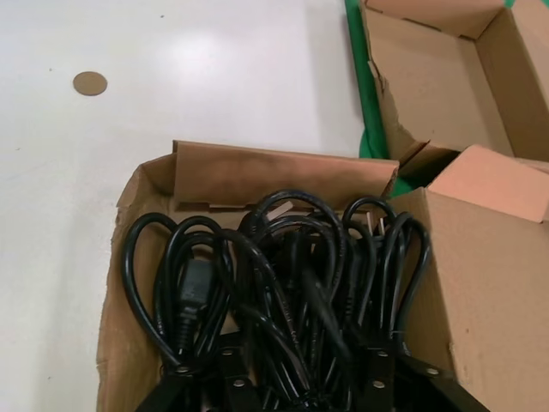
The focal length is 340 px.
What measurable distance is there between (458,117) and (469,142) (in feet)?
0.115

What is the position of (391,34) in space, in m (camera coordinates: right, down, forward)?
(0.142, -0.214, 0.411)

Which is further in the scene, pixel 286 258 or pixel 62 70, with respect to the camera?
pixel 62 70

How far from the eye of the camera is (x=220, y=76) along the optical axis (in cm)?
32.6

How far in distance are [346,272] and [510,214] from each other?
22.0 cm

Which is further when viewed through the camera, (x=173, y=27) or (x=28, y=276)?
(x=173, y=27)

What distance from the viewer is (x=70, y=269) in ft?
0.745

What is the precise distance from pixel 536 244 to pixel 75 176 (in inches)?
16.80

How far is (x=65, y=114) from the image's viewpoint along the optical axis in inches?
10.57

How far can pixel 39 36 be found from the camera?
0.290 metres

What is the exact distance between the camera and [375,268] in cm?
23.4

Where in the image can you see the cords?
(283, 267)

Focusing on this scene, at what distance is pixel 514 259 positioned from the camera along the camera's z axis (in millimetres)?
314

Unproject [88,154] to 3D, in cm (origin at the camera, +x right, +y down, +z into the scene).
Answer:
(-14.7, -4.2, 26.2)

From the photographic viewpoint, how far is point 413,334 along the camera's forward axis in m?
0.255

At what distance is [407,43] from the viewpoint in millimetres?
415

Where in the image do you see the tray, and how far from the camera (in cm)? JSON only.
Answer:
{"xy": [274, 172], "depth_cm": 24.9}

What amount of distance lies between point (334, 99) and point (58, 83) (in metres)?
0.255

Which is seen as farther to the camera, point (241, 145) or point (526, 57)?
point (526, 57)
